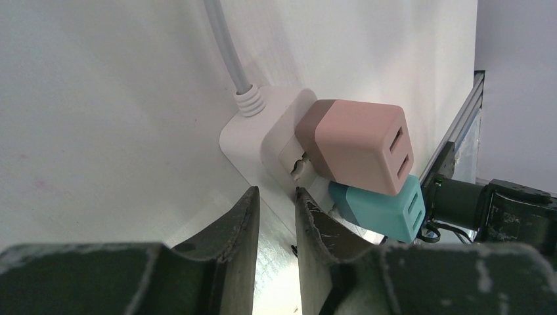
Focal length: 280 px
Looking at the picture, what's the actual width of the pink adapter at (358, 147) (centimeters)? Reply in plain English. The pink adapter at (358, 147) is approximately 5.5 cm in width.
What's the straight distance from the teal adapter at (384, 210) over to the pink adapter at (358, 147) (centimeters)? Reply in plain English. The direct distance between the teal adapter at (384, 210) and the pink adapter at (358, 147) works out to 4.6 cm.
I need to know which is nearer the camera, the teal adapter at (384, 210) or the pink adapter at (358, 147). Reply in plain English. Comparing the teal adapter at (384, 210) and the pink adapter at (358, 147), the smaller distance from the camera belongs to the pink adapter.
